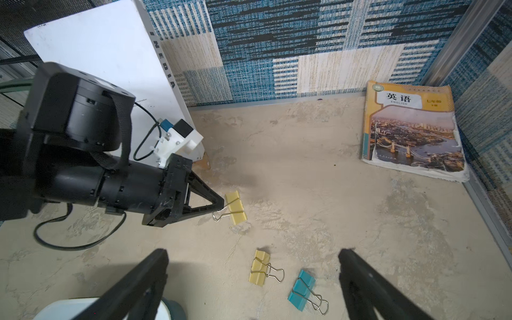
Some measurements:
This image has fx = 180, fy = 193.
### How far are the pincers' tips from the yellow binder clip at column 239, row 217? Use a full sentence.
Right now, the yellow binder clip at column 239, row 217 is 24.0 cm from the gripper tips.

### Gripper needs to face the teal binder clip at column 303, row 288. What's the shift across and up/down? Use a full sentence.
To line the gripper up with the teal binder clip at column 303, row 288, it should move 8.3 cm to the right and 23.2 cm down.

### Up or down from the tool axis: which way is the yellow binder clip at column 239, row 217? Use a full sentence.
In the gripper's frame, pointing straight at the yellow binder clip at column 239, row 217 requires the gripper to move down.

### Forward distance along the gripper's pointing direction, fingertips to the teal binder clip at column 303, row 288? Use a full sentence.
The approach-axis offset between the TCP and the teal binder clip at column 303, row 288 is 11.9 cm.

